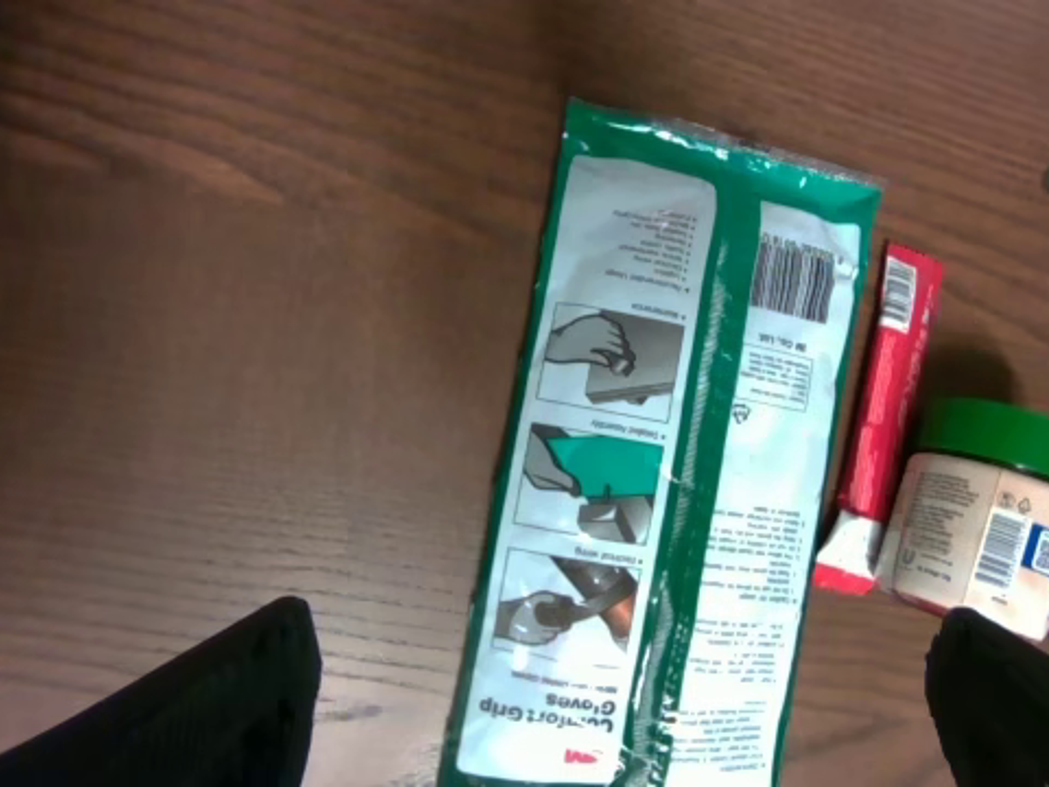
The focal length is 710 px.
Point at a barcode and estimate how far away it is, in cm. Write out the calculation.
Location: (794, 269)
Edge pixels: (784, 314), (802, 244)
Size in pixels = √((802 - 784)² + (314 - 244)²) = 72 px
Physical size ≈ 3.0 cm
Depth = focal length × physical size / size in pixels = 710 × 3.0 / 72 = 29.6 cm
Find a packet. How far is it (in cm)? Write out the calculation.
Location: (623, 680)
Edge pixels: (504, 441), (820, 503)
Size in pixels = √((820 - 504)² + (503 - 441)²) = 322 px
Physical size ≈ 13.2 cm
Depth = focal length × physical size / size in pixels = 710 × 13.2 / 322 = 29.1 cm
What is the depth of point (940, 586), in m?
0.254
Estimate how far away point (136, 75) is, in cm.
24.9
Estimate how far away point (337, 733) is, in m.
0.260
